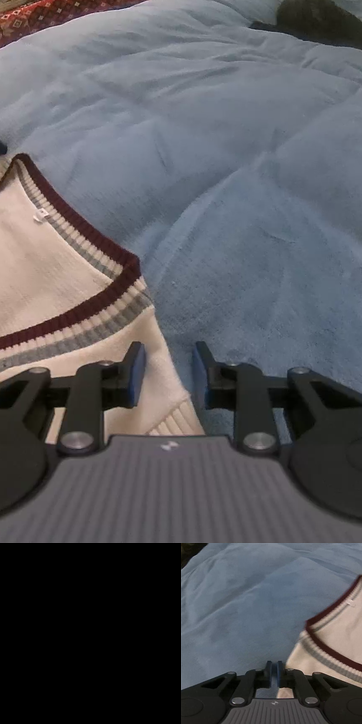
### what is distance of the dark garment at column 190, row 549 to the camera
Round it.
Looks like 43 cm.

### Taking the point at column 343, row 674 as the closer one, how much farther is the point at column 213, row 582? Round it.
The point at column 213, row 582 sits 14 cm further back.

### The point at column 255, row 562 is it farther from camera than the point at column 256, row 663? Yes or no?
yes

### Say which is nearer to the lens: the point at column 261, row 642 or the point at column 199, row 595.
That's the point at column 261, row 642.

